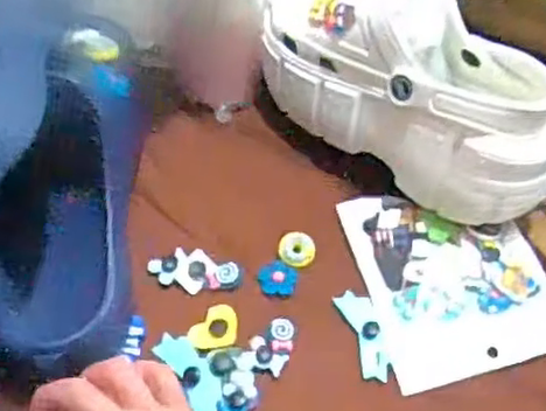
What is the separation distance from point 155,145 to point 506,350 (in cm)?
28.2

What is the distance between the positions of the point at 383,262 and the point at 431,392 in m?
0.092

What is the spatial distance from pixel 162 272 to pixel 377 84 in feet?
0.596

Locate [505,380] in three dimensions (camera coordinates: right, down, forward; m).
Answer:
(0.139, 0.104, 0.446)

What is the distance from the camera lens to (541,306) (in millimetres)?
464

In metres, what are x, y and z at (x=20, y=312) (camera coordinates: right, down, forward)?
(-0.142, 0.060, 0.435)

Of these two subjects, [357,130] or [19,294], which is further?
[357,130]

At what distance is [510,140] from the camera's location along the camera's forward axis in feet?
1.454

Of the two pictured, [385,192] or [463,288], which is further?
[385,192]

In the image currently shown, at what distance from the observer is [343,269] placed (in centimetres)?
49.5

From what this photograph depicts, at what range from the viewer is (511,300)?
18.34 inches

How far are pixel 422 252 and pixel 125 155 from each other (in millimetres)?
198

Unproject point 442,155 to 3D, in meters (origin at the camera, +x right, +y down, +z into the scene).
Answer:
(0.104, -0.030, 0.469)

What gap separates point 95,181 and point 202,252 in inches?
3.39

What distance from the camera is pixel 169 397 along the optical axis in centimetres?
41.7

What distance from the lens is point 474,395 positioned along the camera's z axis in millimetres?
439

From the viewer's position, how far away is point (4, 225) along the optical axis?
0.445m

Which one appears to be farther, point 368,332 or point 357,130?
point 357,130

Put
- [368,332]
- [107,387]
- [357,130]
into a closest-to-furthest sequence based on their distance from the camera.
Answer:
[107,387], [368,332], [357,130]

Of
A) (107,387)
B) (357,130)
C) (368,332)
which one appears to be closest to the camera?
(107,387)

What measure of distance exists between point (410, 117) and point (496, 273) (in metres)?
0.112

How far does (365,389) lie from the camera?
450 millimetres

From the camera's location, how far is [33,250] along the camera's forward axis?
0.446 meters
